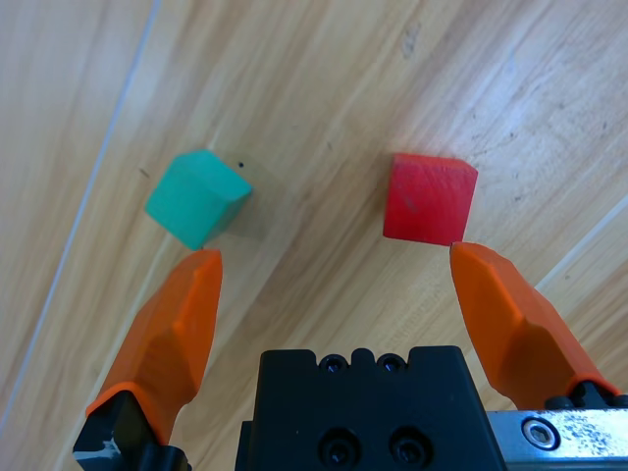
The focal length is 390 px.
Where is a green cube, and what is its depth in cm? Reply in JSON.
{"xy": [197, 196], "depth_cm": 21.5}
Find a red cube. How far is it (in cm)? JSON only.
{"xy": [429, 199], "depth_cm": 19.1}
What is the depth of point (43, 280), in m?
0.310
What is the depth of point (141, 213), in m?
0.272
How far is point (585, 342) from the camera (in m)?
0.239
